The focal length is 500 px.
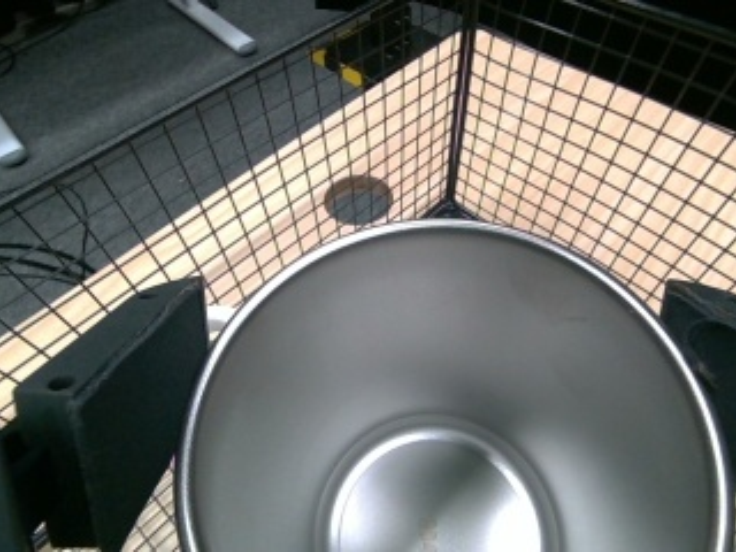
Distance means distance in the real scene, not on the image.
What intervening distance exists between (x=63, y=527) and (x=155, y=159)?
4.893 feet

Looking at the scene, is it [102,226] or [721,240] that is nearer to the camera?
[721,240]

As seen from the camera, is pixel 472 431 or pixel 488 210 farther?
pixel 488 210

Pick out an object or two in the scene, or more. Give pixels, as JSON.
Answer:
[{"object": "cup", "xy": [454, 346]}]

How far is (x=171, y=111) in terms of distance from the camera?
0.542 ft

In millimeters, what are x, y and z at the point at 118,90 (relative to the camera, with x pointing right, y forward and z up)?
(-801, 1632, 596)

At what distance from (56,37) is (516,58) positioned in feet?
6.53

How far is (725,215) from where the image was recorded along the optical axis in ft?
1.11

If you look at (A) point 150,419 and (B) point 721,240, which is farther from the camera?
(B) point 721,240

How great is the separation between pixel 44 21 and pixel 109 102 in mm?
660

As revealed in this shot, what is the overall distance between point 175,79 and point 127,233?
27.93 inches

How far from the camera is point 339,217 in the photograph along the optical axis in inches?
13.90

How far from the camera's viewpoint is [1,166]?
4.710ft

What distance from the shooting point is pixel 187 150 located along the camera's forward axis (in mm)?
1386

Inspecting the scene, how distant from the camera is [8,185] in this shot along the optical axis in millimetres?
1388

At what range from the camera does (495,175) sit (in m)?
0.37

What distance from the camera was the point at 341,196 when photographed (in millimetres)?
369

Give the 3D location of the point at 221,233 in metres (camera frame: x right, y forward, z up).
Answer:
(-0.101, 0.352, 0.030)
